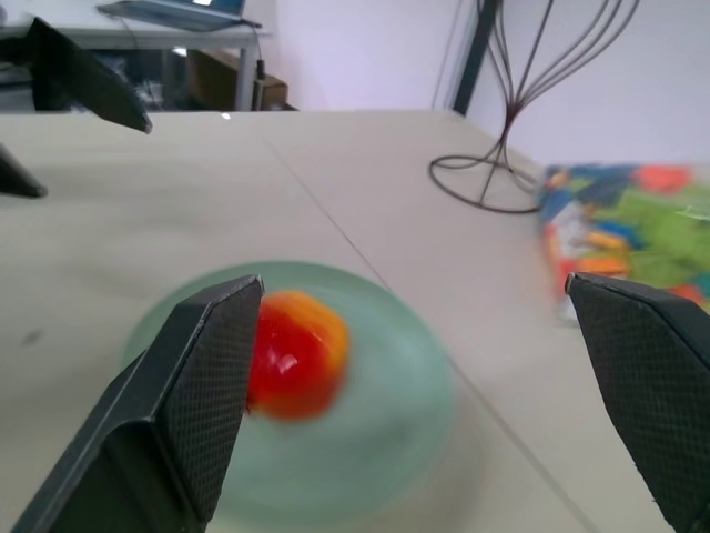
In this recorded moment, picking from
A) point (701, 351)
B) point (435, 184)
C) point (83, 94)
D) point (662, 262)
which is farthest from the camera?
point (435, 184)

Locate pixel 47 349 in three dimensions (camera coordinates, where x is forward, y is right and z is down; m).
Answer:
(0.265, -0.185, 0.051)

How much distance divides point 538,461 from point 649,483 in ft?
0.680

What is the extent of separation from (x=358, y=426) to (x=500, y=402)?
10.1cm

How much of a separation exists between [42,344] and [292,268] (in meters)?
0.170

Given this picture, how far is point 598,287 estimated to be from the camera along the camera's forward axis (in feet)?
0.292

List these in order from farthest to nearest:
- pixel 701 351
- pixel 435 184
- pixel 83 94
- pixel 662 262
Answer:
pixel 435 184, pixel 662 262, pixel 83 94, pixel 701 351

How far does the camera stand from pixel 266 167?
1.708 feet

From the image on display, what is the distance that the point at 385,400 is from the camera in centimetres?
26.3

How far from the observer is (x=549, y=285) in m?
0.397

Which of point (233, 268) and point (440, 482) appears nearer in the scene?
point (440, 482)

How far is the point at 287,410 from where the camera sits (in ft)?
0.815

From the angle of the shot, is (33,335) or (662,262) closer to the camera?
(33,335)

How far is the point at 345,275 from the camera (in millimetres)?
341

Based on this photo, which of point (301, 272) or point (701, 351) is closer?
point (701, 351)

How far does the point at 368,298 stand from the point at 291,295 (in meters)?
0.063

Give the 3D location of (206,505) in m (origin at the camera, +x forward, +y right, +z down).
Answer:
(0.068, -0.022, 0.038)

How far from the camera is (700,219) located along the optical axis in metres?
0.363

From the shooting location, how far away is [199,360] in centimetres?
6.8

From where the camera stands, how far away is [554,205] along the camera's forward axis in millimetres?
477

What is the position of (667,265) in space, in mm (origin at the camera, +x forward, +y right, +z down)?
(373, 274, 0)

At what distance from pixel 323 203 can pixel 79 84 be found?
28.6 centimetres

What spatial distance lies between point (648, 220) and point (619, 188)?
4.9 cm
